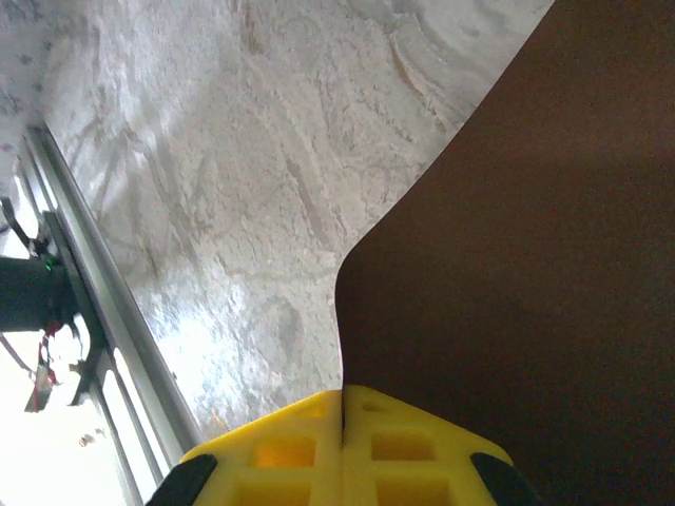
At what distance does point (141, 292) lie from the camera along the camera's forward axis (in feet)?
0.835

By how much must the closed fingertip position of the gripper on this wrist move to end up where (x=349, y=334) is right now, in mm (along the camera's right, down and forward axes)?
(2, -9, 41)

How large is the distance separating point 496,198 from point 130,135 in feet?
0.890

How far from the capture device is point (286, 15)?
179mm

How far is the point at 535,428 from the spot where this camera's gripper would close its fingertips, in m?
0.046

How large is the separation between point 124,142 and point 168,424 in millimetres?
197

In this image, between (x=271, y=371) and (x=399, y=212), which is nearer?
(x=399, y=212)

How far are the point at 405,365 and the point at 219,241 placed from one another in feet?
0.381

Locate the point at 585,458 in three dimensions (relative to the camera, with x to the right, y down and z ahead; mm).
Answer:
(54, 45, 89)

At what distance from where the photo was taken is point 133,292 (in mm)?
263

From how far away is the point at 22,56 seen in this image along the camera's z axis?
0.493 metres

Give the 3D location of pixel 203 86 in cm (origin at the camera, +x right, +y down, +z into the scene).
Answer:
(-7.4, -9.1, 22.3)

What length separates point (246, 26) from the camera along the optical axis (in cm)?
19.9

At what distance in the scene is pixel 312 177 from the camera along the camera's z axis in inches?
6.26

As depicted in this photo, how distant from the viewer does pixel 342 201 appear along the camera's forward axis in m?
0.148

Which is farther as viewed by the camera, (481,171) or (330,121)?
(330,121)

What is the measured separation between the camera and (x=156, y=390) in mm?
231

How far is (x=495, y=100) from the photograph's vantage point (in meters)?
0.111

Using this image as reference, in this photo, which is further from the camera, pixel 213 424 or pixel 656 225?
pixel 213 424

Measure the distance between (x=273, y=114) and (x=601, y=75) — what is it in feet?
0.409

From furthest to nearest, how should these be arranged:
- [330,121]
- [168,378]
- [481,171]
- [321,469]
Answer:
[168,378] → [330,121] → [481,171] → [321,469]

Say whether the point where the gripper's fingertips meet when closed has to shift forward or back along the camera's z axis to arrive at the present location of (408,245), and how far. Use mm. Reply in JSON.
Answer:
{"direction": "forward", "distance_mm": 31}

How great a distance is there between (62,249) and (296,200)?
0.299 metres

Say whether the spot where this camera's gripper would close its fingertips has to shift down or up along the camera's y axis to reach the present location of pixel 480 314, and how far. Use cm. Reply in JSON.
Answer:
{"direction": "up", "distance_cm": 1.9}

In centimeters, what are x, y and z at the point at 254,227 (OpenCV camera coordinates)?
(-3.7, -1.2, 18.1)

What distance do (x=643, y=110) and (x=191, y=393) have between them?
209 millimetres

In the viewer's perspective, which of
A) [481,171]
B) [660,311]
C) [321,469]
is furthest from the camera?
[481,171]
